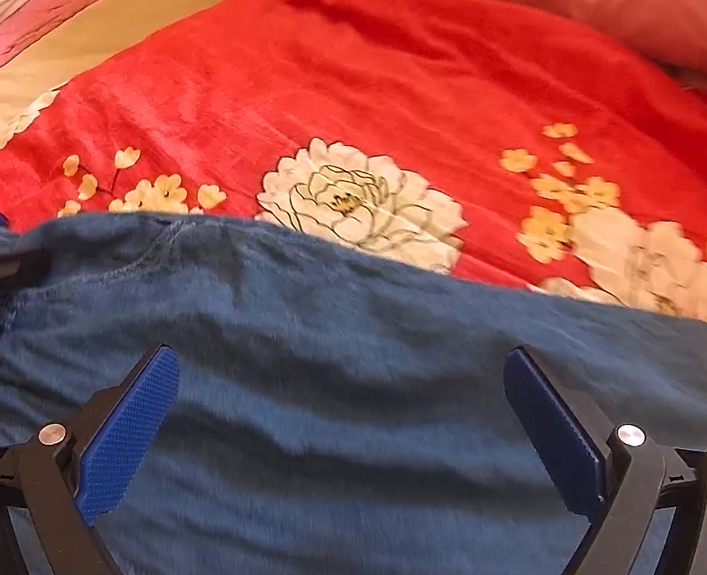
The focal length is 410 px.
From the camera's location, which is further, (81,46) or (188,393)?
(81,46)

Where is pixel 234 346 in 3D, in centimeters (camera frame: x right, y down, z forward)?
(-4.5, 2.3, 14.9)

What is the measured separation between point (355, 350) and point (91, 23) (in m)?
0.552

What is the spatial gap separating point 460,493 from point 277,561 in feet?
0.229

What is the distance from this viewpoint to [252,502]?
12.9cm

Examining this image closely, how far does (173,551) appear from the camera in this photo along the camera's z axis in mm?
112

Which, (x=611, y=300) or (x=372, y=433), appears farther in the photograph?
(x=611, y=300)

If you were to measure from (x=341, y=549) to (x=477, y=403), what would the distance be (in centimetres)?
7.5

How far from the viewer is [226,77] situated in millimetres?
260

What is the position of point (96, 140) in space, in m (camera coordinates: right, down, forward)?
(-0.173, -0.094, 0.218)

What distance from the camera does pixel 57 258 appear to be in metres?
0.160

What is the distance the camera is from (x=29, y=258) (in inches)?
5.89

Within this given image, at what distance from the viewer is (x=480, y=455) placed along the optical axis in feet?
0.456

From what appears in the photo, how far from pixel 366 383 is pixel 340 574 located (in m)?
0.073

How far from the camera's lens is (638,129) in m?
0.259

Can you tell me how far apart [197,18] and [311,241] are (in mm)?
289

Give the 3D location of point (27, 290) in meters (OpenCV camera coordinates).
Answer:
(-0.158, 0.007, 0.149)

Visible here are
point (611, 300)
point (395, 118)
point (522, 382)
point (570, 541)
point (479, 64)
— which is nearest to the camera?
point (522, 382)

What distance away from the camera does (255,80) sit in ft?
0.859

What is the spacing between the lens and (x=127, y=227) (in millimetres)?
175

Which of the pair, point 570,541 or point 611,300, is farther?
point 611,300

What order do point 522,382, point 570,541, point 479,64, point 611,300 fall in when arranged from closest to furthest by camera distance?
point 522,382 → point 570,541 → point 611,300 → point 479,64

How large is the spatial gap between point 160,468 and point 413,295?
0.125 metres
